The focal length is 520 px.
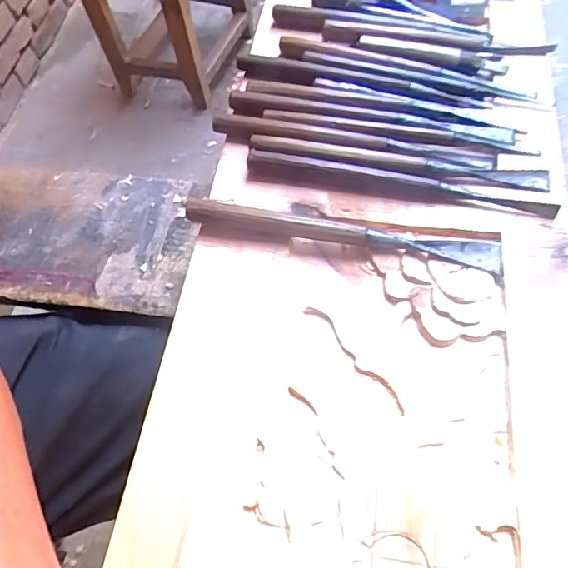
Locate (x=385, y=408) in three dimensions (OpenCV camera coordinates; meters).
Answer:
(0.070, 0.086, 0.358)

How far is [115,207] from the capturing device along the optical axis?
1.665 feet

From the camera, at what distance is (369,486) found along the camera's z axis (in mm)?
332

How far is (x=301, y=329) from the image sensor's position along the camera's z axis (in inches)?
15.46

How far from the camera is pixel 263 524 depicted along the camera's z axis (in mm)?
324

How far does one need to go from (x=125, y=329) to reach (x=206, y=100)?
102.5 cm

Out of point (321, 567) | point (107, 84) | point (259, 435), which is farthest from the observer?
point (107, 84)

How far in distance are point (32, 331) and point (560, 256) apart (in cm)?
43.3

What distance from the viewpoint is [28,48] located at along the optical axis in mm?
1494

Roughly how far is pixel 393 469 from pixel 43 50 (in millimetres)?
1676

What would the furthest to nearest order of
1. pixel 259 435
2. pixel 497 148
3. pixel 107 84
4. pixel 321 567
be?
pixel 107 84, pixel 497 148, pixel 259 435, pixel 321 567

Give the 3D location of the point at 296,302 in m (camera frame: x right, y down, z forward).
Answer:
(0.009, 0.014, 0.400)

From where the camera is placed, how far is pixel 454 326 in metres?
0.382

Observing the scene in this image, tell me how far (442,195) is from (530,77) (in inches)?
7.28

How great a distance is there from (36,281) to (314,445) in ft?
0.975

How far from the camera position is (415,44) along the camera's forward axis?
52.3cm

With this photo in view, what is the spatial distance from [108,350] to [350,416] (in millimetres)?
212

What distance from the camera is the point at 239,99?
486 mm

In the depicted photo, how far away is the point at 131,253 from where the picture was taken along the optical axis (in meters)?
0.478

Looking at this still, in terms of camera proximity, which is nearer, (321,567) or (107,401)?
(321,567)

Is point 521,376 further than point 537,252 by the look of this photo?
No

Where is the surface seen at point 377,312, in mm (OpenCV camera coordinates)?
(71, 22, 394)

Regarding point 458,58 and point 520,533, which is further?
point 458,58
